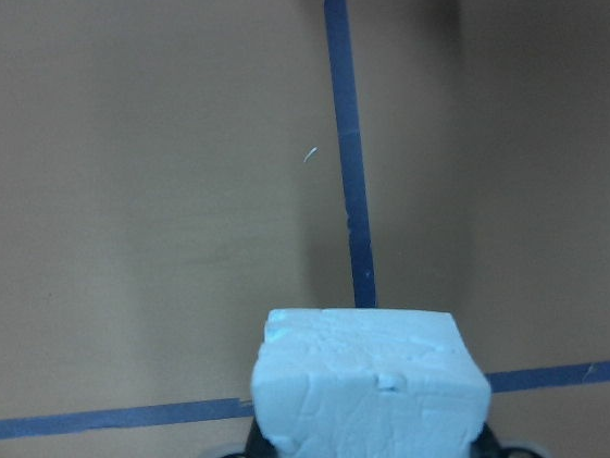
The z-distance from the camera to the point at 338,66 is 8.5 in.
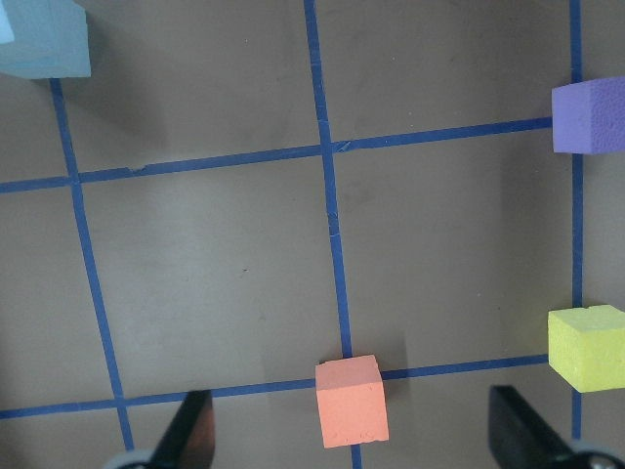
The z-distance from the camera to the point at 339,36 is 16.1 in.
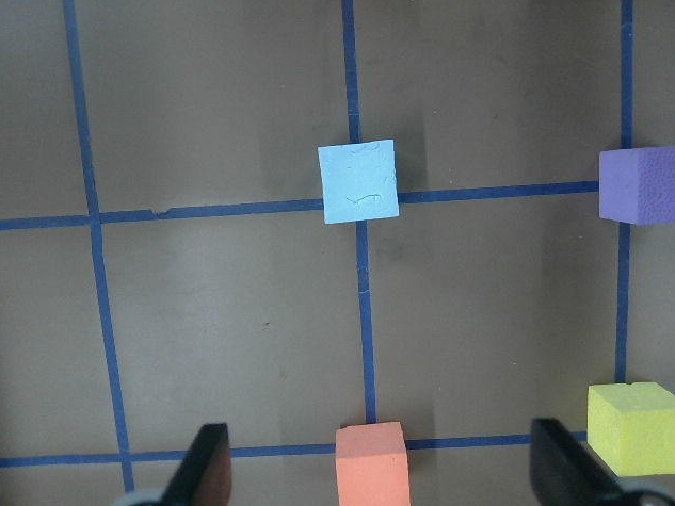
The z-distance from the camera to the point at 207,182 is 17.6 in.
